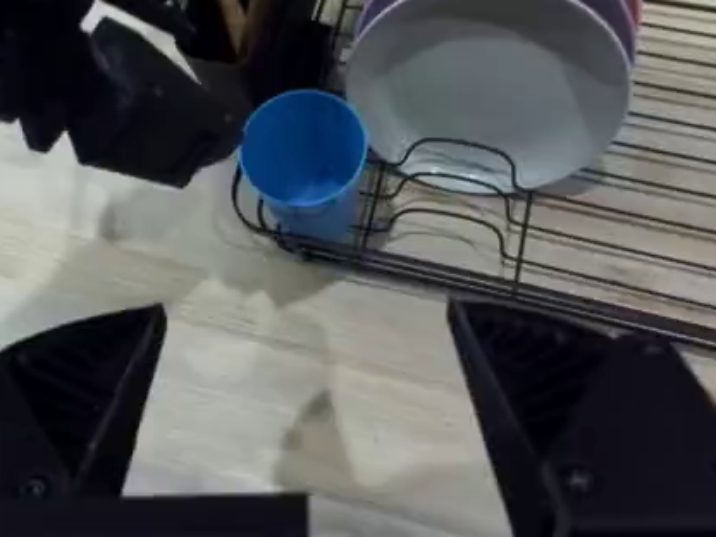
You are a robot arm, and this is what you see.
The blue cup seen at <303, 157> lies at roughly 43.7 cm from the camera.
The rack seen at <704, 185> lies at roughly 48.9 cm from the camera.
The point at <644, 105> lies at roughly 51.0 cm from the camera.
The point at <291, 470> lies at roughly 42.9 cm from the camera.
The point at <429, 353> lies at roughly 45.3 cm from the camera.
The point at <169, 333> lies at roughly 45.6 cm from the camera.
